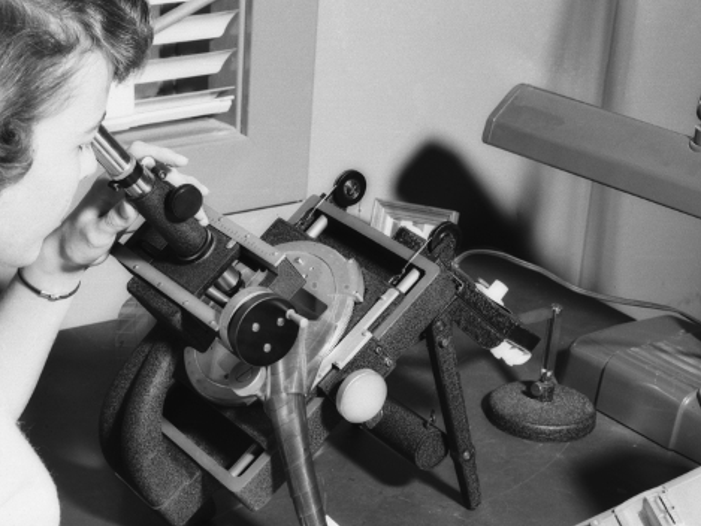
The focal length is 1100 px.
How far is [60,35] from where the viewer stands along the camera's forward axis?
71cm

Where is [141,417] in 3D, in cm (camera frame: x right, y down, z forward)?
(-19, 14, 100)

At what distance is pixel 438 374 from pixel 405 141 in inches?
23.6

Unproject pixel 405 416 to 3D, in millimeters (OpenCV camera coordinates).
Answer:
(54, 152, 1095)

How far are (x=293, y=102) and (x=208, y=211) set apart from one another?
1.58ft

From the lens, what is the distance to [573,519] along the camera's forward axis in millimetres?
1093

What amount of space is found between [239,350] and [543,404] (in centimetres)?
50

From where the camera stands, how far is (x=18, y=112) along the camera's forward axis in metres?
0.69

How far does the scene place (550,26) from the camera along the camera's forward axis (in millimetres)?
1729

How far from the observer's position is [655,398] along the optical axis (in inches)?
48.3

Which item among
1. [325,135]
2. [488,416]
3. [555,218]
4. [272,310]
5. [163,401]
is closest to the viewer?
[272,310]

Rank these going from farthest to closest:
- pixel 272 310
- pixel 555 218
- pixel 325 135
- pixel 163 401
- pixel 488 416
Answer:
1. pixel 555 218
2. pixel 325 135
3. pixel 488 416
4. pixel 163 401
5. pixel 272 310

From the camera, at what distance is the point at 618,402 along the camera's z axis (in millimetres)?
1264

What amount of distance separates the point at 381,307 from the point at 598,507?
1.00 feet

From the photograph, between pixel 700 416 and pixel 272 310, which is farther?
pixel 700 416

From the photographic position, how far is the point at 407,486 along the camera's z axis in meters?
1.14

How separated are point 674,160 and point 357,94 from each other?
20.1 inches

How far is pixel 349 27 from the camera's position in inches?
58.4

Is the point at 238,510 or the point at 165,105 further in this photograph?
the point at 165,105

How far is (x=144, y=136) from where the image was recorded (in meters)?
1.38

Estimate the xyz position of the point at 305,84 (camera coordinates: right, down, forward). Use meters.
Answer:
(-0.06, -0.23, 1.45)

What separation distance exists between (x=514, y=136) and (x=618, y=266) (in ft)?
2.99
